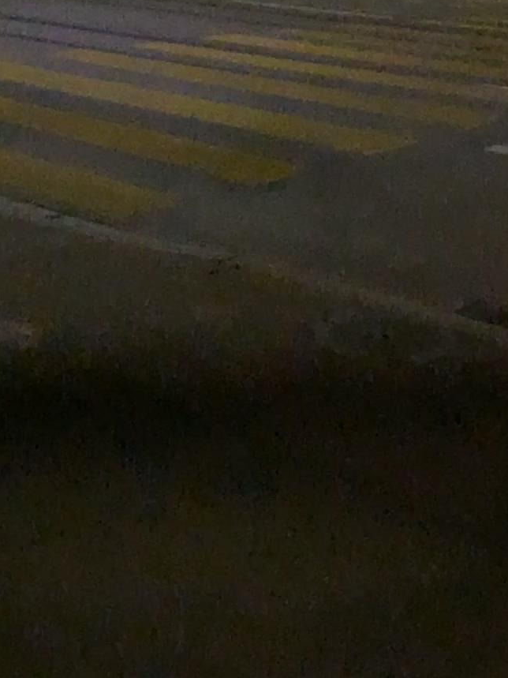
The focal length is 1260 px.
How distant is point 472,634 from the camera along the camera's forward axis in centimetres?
271

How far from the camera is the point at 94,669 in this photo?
2.54 meters

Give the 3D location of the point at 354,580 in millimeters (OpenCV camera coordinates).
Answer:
(227, 547, 2917)

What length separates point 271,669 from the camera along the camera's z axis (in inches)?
101

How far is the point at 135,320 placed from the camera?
185 inches

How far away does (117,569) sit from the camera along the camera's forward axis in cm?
294

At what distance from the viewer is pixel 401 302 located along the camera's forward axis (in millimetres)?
5020

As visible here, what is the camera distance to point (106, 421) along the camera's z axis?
385 cm

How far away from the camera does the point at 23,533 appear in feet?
10.2

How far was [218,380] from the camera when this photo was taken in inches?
165
